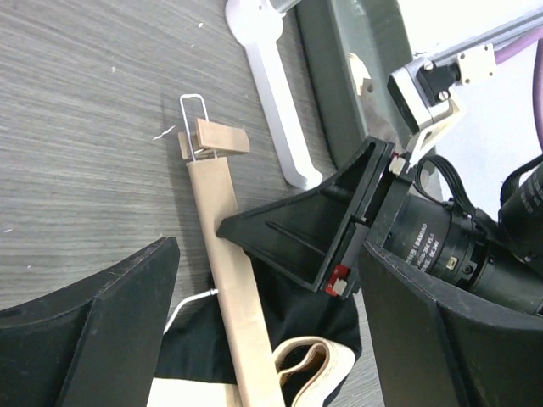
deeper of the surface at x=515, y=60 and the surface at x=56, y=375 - The surface at x=515, y=60.
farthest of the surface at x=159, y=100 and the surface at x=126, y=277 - The surface at x=159, y=100.
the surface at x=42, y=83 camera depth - 22.5cm.
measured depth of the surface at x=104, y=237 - 23.4cm.
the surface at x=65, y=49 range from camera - 24.0cm.
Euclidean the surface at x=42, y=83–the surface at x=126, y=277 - 18.7cm.
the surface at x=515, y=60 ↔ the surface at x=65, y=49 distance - 85.9cm.
